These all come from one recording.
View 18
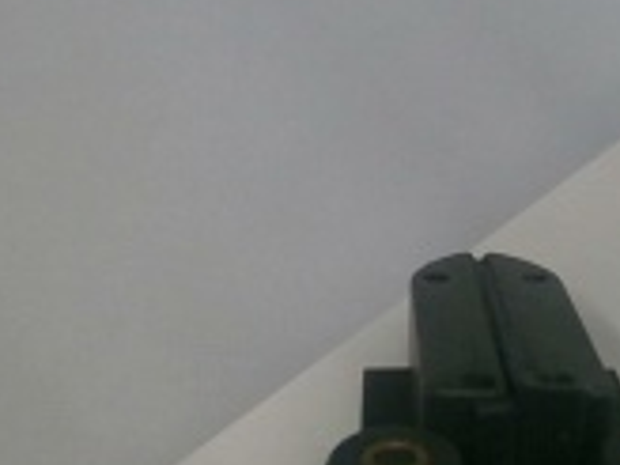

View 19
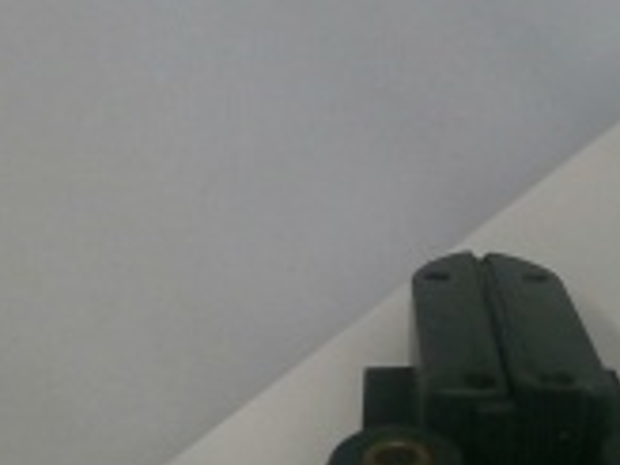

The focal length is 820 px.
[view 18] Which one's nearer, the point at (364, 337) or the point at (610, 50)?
The point at (364, 337)
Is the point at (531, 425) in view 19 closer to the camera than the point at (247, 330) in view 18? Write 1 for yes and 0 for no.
1
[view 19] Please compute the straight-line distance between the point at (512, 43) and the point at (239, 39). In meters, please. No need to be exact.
Around 0.05 m
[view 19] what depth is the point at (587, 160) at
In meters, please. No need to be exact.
Around 0.12 m
